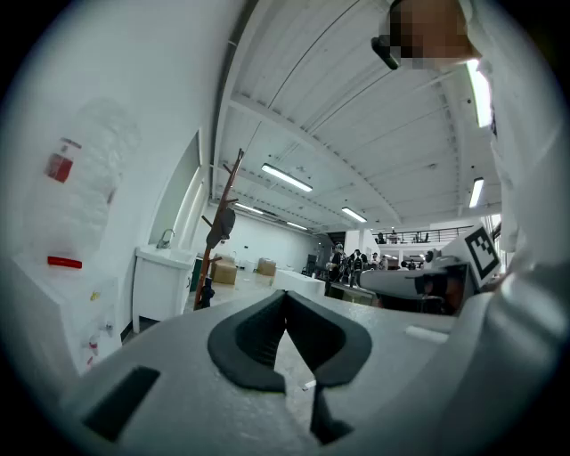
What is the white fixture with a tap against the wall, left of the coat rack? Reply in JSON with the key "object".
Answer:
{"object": "sink"}
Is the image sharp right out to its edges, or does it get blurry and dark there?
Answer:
Blurry and dark at the edges
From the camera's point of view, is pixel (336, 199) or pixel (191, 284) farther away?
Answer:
Pixel (336, 199)
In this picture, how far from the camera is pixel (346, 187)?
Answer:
3.1 m
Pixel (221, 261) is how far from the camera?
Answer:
3.4 m
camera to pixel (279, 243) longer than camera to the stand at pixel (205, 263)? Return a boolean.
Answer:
True
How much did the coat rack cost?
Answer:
I can't tell the coat rack's price from the photo.
